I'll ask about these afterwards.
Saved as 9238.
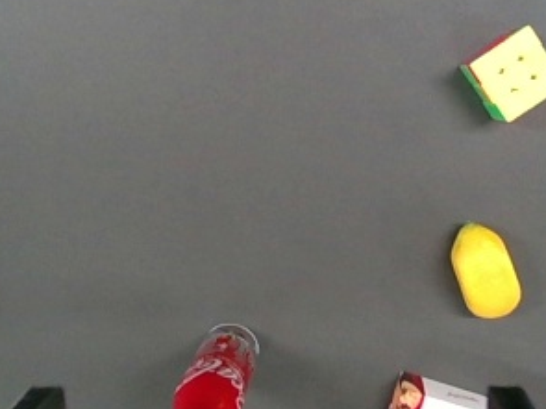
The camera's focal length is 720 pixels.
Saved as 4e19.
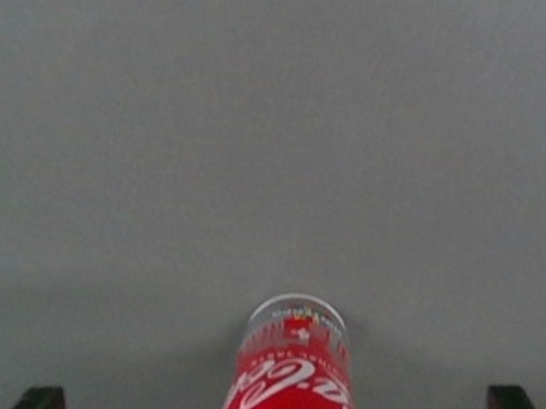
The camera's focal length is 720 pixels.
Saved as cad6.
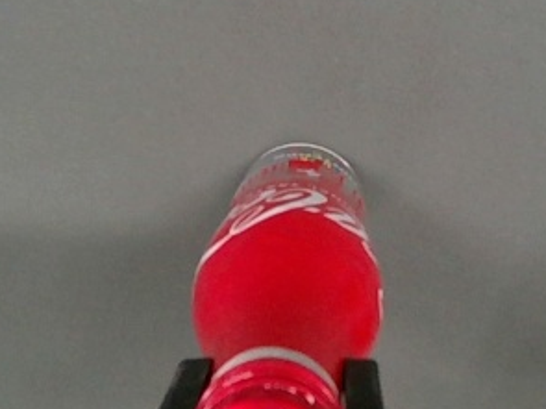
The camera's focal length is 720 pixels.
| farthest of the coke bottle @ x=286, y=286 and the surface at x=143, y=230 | The surface at x=143, y=230. |
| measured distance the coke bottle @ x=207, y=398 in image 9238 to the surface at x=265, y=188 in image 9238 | 19.1 cm. |
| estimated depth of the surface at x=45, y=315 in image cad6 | 31.9 cm. |
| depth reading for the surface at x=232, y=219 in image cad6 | 20.8 cm. |
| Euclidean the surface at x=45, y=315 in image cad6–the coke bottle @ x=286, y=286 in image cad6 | 18.1 cm. |
